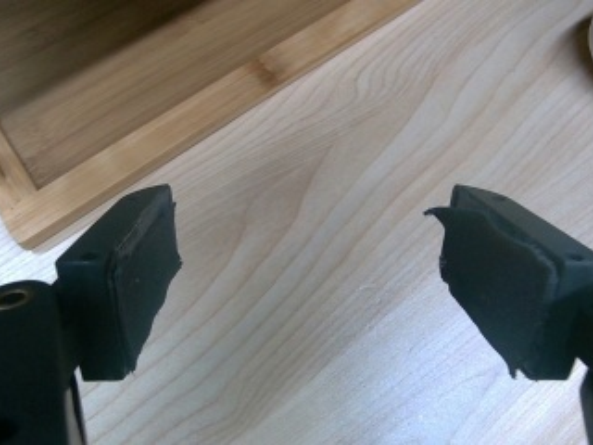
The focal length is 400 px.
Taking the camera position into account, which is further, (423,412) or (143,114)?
(143,114)

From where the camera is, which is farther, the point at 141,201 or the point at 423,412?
the point at 423,412

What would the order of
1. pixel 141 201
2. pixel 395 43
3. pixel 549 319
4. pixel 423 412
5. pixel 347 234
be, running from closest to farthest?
pixel 549 319 < pixel 141 201 < pixel 423 412 < pixel 347 234 < pixel 395 43

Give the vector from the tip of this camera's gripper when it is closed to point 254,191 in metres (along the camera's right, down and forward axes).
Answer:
(-0.023, -0.011, 0.102)

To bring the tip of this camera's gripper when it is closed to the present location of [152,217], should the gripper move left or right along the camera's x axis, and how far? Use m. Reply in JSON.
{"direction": "left", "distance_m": 0.034}

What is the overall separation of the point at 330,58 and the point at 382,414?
0.193m

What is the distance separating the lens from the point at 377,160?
219mm

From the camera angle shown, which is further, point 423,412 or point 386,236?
point 386,236

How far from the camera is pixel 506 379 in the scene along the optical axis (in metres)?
0.185

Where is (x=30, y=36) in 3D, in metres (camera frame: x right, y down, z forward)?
(-0.157, -0.110, 0.230)

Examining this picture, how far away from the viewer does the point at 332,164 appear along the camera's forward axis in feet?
0.712

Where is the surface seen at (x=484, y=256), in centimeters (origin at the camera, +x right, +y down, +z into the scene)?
(4.3, 0.8, 9.2)

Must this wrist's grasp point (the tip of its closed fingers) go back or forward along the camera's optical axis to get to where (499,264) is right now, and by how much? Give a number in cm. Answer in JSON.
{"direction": "back", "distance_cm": 2.1}

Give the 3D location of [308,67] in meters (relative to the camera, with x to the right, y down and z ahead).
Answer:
(0.007, -0.088, 0.230)

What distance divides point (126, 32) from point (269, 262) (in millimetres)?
162

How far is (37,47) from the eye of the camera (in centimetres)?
22.8

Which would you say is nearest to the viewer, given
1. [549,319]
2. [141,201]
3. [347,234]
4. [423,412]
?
[549,319]

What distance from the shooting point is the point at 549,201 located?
0.216 metres

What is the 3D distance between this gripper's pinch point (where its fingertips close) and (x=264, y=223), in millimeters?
98

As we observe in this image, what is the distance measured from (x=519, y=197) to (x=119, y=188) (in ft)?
0.686

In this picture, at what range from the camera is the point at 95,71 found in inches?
8.82

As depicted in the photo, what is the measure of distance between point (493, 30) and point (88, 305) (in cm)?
27.8

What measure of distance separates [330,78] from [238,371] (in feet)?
0.550

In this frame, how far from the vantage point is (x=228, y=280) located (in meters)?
0.194

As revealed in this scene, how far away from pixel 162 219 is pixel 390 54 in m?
0.199

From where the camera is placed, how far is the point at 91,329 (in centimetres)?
7.4

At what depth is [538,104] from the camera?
9.30 inches
